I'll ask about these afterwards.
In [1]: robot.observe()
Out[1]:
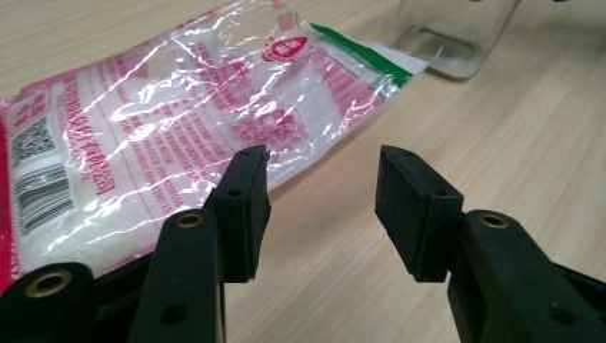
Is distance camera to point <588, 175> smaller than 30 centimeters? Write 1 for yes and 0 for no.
1
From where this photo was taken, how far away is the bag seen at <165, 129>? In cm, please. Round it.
15 centimeters.
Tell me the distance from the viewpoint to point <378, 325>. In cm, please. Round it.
14 centimeters.
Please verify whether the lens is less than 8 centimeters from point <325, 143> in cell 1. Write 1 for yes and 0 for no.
0
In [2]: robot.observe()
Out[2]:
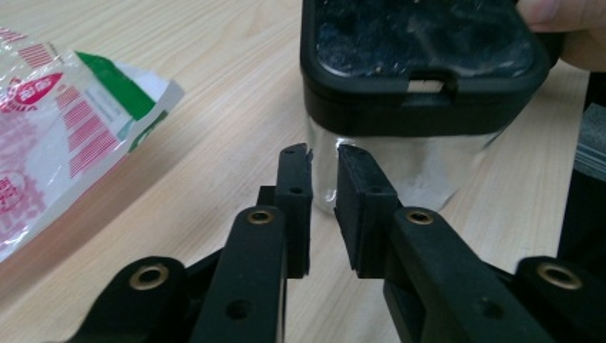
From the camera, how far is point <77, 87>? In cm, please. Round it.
14 centimeters.
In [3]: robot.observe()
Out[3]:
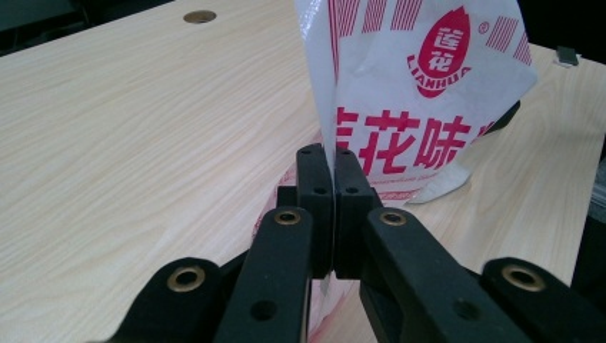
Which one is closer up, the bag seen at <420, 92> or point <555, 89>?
The bag seen at <420, 92>.
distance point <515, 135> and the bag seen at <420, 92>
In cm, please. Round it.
24 centimeters.
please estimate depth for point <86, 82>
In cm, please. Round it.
35 centimeters.
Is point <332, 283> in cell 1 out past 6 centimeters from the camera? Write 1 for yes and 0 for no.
1
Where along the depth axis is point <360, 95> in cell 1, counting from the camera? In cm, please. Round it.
16 centimeters.
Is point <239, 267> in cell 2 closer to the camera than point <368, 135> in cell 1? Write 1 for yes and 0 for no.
1
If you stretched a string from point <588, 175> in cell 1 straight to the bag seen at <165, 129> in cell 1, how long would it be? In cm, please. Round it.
25 centimeters.
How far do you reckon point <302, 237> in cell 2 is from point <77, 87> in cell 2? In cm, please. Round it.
13 centimeters.
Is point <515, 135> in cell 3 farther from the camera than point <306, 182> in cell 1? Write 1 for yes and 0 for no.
1
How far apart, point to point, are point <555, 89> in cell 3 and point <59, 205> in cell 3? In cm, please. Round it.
51 centimeters.
